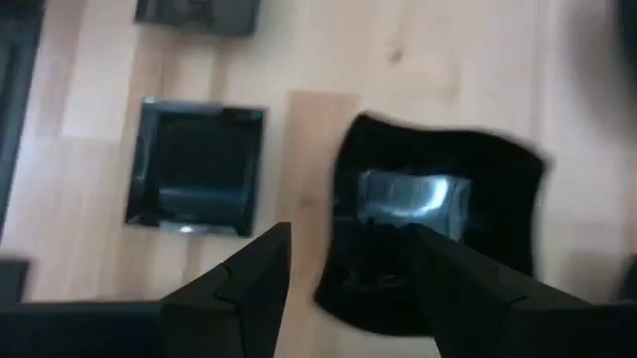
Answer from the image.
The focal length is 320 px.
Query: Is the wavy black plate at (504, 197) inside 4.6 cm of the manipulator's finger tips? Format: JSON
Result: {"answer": false}
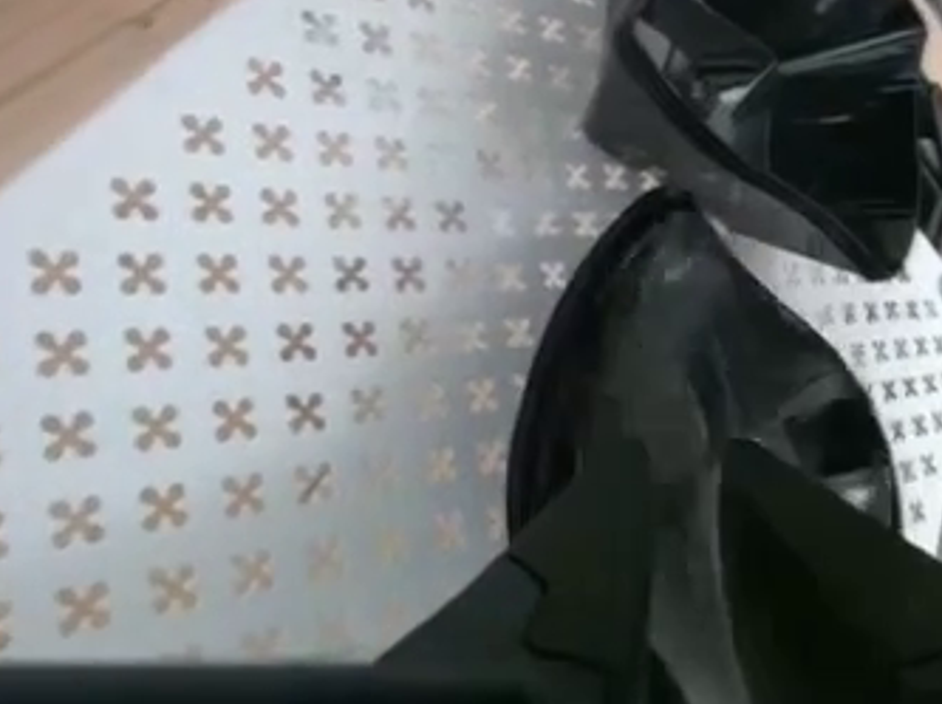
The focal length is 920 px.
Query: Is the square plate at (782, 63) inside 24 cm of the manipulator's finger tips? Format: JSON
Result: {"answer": true}
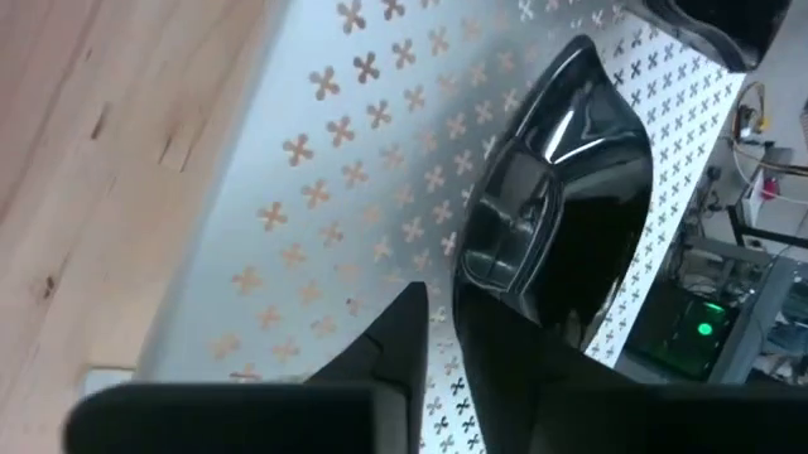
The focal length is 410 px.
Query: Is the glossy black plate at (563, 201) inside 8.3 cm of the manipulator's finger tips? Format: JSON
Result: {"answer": true}
